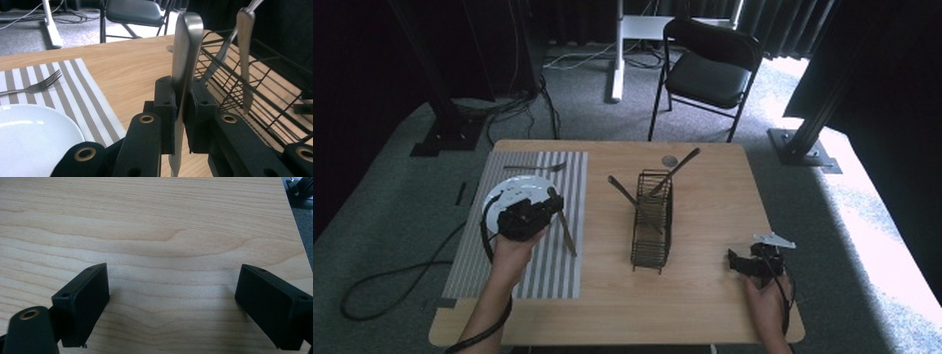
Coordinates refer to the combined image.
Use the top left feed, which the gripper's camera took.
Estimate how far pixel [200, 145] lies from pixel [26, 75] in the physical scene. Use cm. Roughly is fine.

38 cm

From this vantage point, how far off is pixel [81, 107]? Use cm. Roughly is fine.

31 cm

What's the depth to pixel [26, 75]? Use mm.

343 mm

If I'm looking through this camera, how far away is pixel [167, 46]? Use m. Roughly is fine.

0.52 m

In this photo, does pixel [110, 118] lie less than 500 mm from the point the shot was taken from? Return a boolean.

True

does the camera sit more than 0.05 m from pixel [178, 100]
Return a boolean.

True

